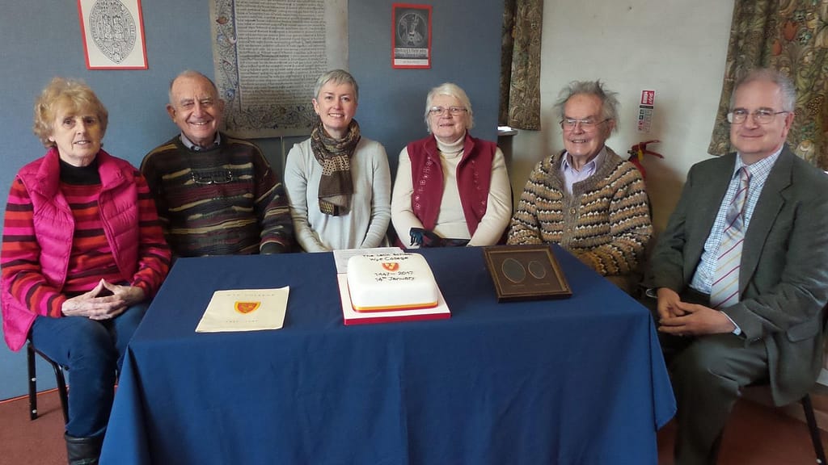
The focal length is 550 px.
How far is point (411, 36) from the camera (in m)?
2.613
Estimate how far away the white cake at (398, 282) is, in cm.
123.7
